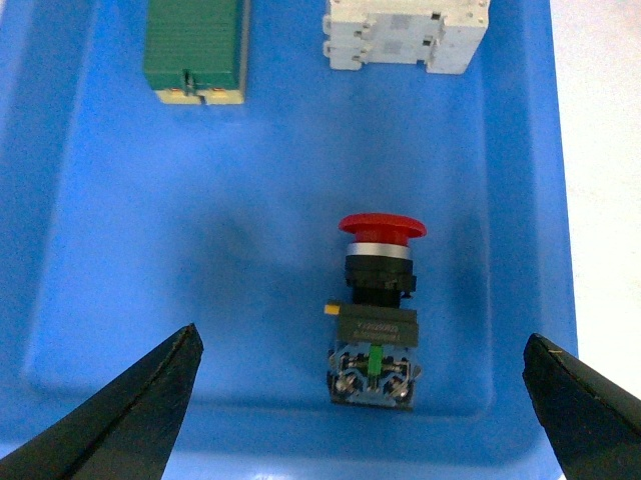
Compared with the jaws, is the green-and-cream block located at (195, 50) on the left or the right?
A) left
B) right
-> A) left
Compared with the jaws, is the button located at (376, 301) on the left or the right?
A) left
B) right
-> B) right
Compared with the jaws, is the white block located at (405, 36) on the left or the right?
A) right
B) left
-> A) right
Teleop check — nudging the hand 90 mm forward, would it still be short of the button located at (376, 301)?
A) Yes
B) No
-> B) No
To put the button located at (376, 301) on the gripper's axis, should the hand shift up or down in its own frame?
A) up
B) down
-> B) down
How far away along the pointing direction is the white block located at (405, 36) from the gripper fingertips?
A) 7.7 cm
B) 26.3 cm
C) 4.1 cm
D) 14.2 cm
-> D) 14.2 cm
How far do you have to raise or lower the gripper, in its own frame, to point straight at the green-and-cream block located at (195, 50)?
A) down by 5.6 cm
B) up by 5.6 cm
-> B) up by 5.6 cm
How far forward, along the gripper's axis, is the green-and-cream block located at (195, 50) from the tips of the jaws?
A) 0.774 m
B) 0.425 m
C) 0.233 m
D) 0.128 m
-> D) 0.128 m
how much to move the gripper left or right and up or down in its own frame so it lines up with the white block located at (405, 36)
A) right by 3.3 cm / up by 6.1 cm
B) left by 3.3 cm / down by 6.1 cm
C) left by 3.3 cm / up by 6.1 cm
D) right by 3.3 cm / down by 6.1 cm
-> A) right by 3.3 cm / up by 6.1 cm
